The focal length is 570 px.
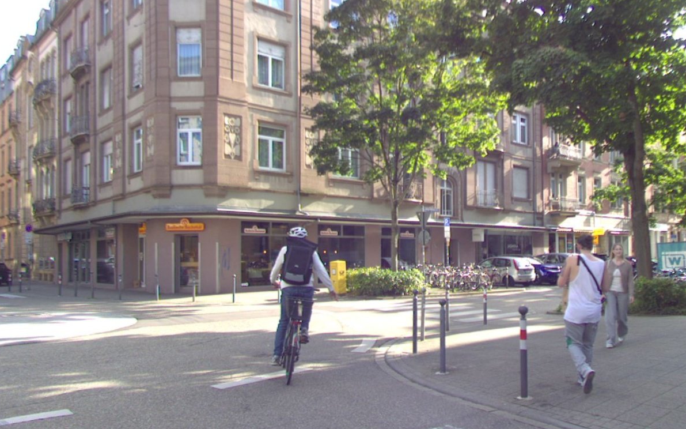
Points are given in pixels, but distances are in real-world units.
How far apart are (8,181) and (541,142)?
137ft

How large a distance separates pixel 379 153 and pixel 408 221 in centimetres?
572

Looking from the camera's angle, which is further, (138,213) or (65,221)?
(65,221)

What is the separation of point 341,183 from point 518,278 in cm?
948

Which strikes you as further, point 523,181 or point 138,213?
point 523,181

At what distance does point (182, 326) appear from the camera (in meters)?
12.5

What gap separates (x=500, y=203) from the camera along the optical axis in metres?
35.2

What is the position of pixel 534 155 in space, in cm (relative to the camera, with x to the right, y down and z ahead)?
(1290, -384, 3775)

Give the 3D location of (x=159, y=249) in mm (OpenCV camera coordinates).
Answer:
(-7271, 1381, 23795)

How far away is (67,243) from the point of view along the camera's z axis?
34362mm

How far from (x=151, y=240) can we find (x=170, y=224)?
1.21m

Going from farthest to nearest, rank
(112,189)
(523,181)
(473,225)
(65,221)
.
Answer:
(523,181) → (65,221) → (473,225) → (112,189)

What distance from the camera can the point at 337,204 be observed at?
27.4 meters

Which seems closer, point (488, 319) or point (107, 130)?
point (488, 319)

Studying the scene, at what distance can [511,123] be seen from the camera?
3636 cm

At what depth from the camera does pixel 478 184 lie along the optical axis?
34323 mm

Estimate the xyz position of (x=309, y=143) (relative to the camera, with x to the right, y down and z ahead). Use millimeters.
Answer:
(-1486, -3110, 26612)

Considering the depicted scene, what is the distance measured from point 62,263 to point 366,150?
2197cm

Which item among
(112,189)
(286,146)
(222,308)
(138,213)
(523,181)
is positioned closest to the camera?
(222,308)

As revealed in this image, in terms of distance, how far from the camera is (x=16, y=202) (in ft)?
153

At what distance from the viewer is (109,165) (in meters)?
29.9

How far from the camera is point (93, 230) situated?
3052 centimetres

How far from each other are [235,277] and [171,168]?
5.00 meters
